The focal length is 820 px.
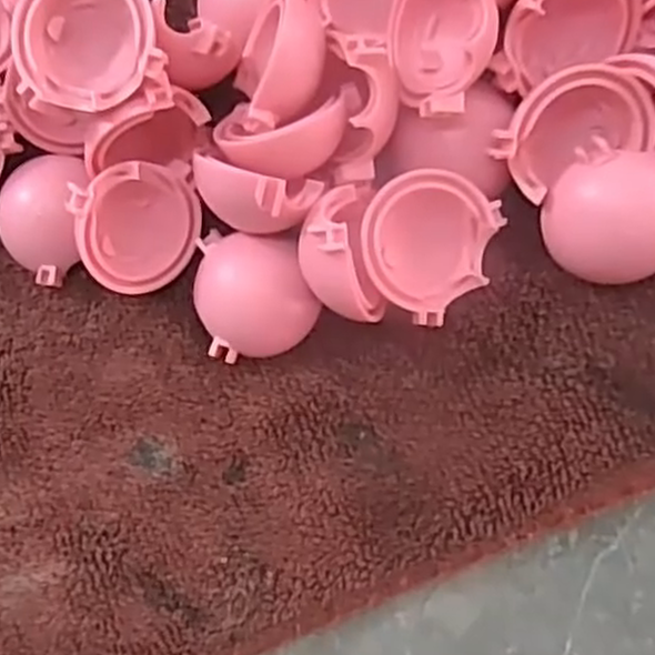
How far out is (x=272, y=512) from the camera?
0.19 meters

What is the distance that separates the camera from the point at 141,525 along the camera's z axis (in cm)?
18.5

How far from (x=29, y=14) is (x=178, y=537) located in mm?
118

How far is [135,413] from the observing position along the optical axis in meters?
0.19

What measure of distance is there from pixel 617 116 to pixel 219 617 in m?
0.14

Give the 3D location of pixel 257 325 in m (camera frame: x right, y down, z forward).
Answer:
(-0.016, 0.000, 0.186)

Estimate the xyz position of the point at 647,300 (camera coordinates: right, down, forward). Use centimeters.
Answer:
(6.9, -0.6, 19.0)

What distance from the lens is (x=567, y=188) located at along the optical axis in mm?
180

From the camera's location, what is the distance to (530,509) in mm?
182

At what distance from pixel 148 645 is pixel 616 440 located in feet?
0.37

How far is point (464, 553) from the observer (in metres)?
0.18

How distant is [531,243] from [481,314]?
1.9 centimetres

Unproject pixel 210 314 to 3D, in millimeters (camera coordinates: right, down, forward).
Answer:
(-27, -3, 186)

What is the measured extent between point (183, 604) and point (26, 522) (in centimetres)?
4.2

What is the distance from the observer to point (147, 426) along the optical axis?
0.19m

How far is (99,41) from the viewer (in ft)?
0.56

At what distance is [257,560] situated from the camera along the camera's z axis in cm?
18.7
